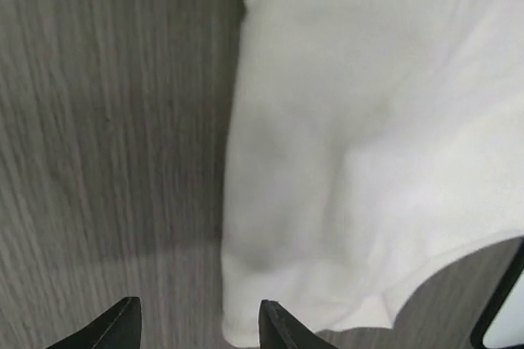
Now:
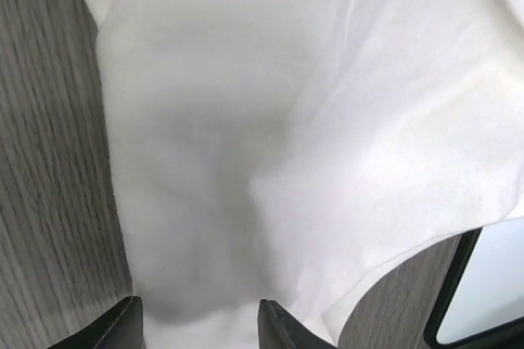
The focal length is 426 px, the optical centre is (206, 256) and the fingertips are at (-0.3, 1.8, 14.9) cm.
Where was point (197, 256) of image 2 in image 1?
[283, 218]
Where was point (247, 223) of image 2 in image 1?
[334, 194]
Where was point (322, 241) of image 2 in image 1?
[393, 222]
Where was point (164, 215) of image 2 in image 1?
[264, 180]
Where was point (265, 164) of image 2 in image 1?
[360, 141]
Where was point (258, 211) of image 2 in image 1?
[342, 185]
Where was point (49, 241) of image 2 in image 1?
[160, 190]
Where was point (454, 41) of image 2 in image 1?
out of view
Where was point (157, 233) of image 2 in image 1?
[254, 193]
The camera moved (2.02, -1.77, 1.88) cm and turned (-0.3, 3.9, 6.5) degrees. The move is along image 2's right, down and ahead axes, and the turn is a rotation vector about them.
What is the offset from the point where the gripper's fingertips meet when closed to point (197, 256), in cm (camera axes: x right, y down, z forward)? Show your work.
In image 1: (283, 218)
Lens distortion: small
Without the rotation = (283, 218) rotated by (0.3, -3.9, -6.5) degrees = (249, 209)
Disparity in x = 249 - 197 = 52 px
Pixels from centre = 249 - 206 = 43 px
Depth = (focal length × move right - pixels from centre × move ahead) / disparity = (426 × 2.02 - 43 × 1.88) / 52 = (860.52 - 80.84) / 52 = 779.68 / 52 = 15.0 cm
Right of the camera = (x - centre x) × depth / focal length = (197 - 206) × 15.0 / 426 = -0.3 cm
Down from the camera = (y - centre y) × depth / focal length = (256 - 256) × 15.0 / 426 = 0.0 cm
From the fingertips = (right, down, depth) - fingertips = (-0.3, 0.0, 15.0) - (-0.3, 1.8, 14.9) = (0.0, -1.8, 0.1) cm
Would closing now pinch that exact spot? maybe
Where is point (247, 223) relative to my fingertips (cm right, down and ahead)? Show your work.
In image 1: (334, 194)
Lens distortion: small
Without the rotation = (334, 194) rotated by (0.3, -3.9, -6.5) degrees = (295, 181)
Disparity in x = 295 - 247 = 48 px
Pixels from centre = 295 - 206 = 89 px
Depth = (focal length × move right - pixels from centre × move ahead) / disparity = (426 × 2.02 - 89 × 1.88) / 48 = (860.52 - 167.32) / 48 = 693.2 / 48 = 14.4 cm
Right of the camera = (x - centre x) × depth / focal length = (247 - 206) × 14.4 / 426 = 1.4 cm
Down from the camera = (y - centre y) × depth / focal length = (223 - 256) × 14.4 / 426 = -1.1 cm
From the fingertips = (right, down, depth) - fingertips = (1.4, -1.1, 14.4) - (-0.3, 1.8, 14.9) = (1.7, -2.9, -0.5) cm
Would closing now pinch that exact spot? no
